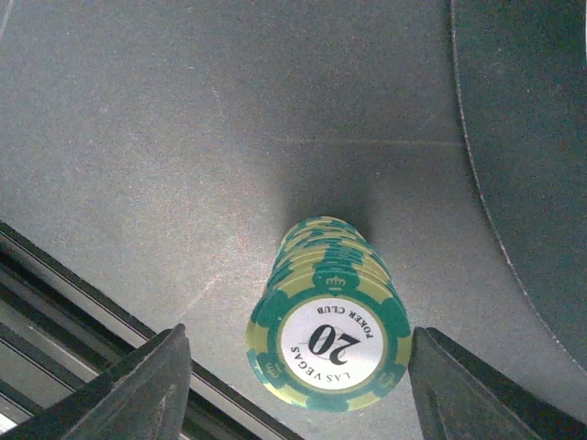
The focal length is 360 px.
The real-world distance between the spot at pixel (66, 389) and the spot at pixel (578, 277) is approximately 24.7 cm.
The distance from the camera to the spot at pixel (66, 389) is 18.4 cm.
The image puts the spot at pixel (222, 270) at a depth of 16.3 cm.
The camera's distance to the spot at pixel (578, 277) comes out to 14.7 cm.
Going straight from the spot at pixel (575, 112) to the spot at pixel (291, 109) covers 10.7 cm.
